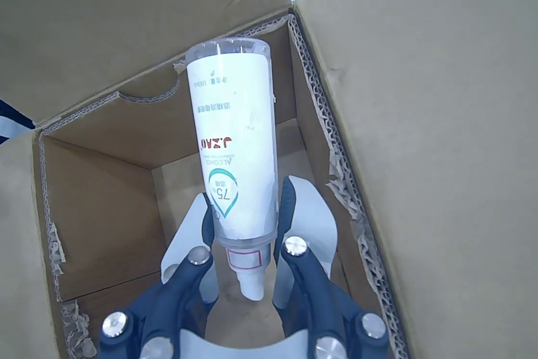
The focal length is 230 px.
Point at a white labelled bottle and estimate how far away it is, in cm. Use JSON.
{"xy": [232, 146], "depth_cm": 9.4}
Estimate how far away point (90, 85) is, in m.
0.173
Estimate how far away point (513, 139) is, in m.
0.101
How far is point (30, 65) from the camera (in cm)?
14.9
